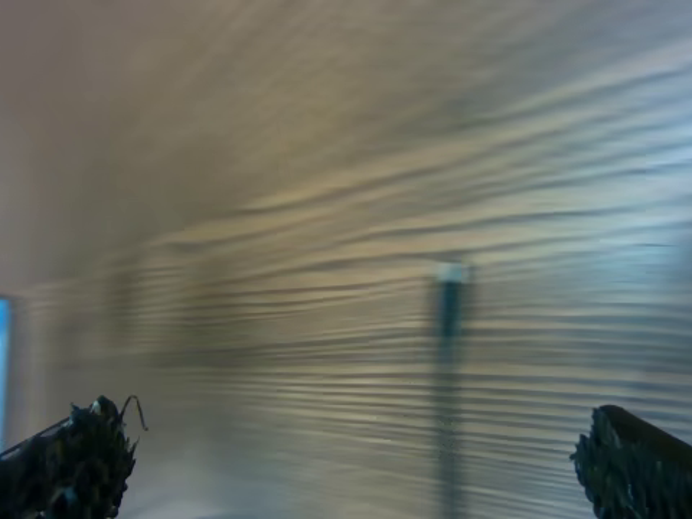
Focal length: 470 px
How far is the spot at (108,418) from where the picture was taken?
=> 0.089 metres
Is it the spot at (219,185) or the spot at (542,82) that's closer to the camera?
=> the spot at (542,82)
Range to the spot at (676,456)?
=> 0.069 metres
